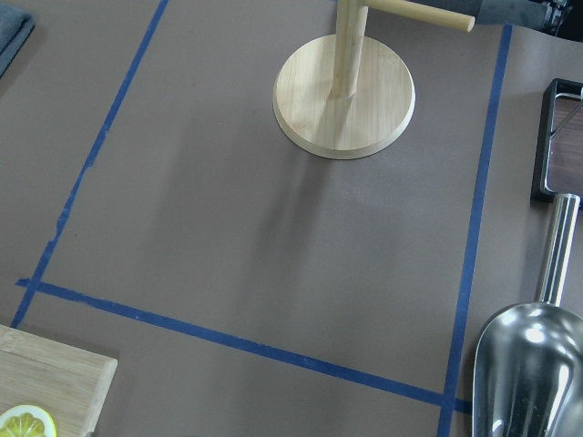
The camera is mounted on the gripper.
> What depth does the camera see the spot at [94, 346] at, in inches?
15.4 inches from the camera.
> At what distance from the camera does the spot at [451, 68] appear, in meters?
Estimated at 0.462 meters.
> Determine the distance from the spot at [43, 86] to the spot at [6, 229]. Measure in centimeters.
approx 17.3 centimeters
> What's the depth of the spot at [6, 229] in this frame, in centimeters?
It's 43.2 centimeters away.
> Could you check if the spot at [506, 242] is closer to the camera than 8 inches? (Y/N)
N
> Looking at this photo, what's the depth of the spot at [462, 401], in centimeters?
35.9 centimeters.
